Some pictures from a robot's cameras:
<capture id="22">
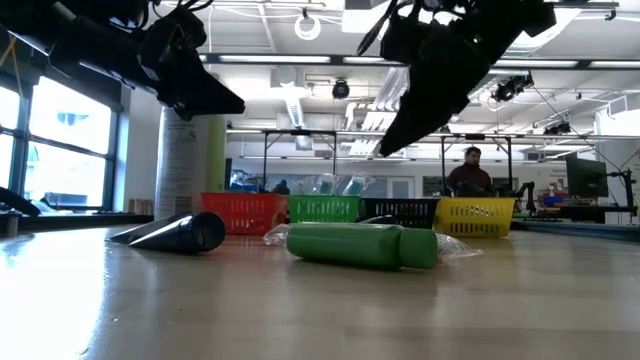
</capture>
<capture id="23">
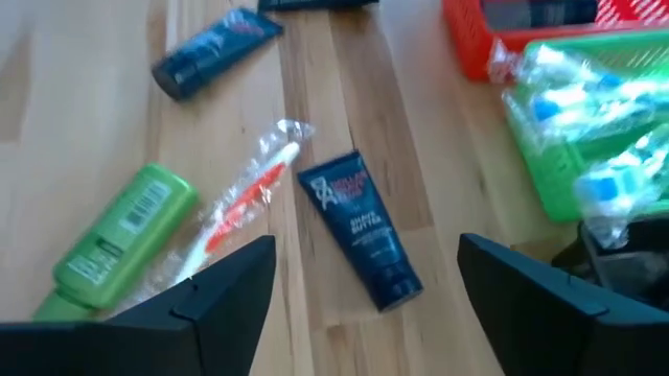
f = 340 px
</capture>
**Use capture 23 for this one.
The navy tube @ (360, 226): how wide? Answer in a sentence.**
I'd say 3.4 cm.

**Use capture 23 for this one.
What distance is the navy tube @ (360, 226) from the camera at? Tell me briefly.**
19.6 cm.

